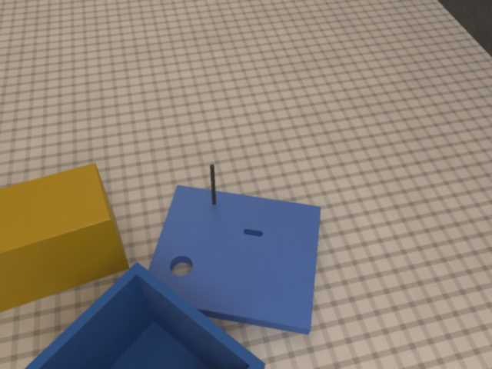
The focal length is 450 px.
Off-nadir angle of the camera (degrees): 38
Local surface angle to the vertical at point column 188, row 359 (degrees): 90
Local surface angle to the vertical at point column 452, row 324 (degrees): 90
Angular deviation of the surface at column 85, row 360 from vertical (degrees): 0
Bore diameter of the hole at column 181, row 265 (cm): 2.1
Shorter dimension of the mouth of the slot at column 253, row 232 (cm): 0.6
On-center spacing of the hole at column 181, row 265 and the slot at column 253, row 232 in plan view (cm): 7.6
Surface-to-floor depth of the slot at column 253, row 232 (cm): 0.7
